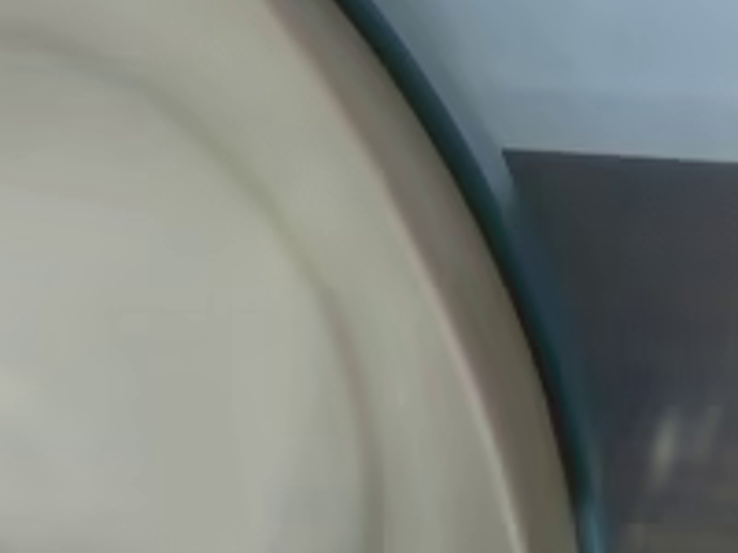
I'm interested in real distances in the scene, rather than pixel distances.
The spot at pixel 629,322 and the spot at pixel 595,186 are 0.020 m apart.
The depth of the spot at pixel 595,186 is 0.164 m.
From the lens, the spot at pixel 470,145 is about 0.169 m away.
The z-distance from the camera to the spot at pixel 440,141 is 0.171 m.
